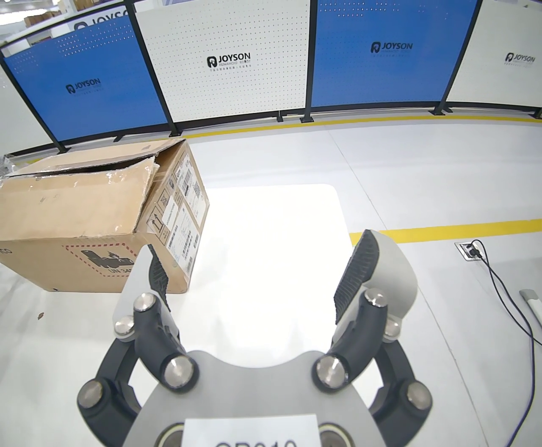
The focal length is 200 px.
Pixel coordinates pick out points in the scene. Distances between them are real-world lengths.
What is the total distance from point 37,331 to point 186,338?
11.27 inches

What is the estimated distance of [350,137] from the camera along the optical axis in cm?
187.7

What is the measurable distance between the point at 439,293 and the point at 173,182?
1.19 m

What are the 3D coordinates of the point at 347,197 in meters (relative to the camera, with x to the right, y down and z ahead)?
(0.552, -0.201, 1.354)

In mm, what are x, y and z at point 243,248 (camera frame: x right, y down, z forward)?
(-44, 42, 410)

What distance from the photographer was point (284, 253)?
0.39 meters

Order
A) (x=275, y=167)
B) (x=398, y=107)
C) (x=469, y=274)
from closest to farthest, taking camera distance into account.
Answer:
1. (x=469, y=274)
2. (x=275, y=167)
3. (x=398, y=107)

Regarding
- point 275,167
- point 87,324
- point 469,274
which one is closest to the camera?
point 87,324

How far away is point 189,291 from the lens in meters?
0.36

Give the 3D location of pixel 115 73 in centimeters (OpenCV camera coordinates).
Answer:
(-142.9, -150.2, 180.6)

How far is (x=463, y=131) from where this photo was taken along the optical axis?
1.86 metres

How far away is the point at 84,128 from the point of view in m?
2.18

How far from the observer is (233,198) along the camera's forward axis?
50.4 cm

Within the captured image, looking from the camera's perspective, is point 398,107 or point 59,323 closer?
point 59,323

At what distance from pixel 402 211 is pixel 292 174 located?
31.00 inches

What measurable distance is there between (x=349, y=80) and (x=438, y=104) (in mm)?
1115

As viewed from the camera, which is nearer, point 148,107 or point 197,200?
point 197,200

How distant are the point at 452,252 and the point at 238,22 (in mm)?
2316

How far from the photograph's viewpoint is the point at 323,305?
0.33 m

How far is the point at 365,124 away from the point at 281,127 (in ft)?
2.85

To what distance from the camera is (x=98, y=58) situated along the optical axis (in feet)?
5.59

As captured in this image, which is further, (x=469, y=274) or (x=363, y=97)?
(x=363, y=97)

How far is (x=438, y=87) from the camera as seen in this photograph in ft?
6.52
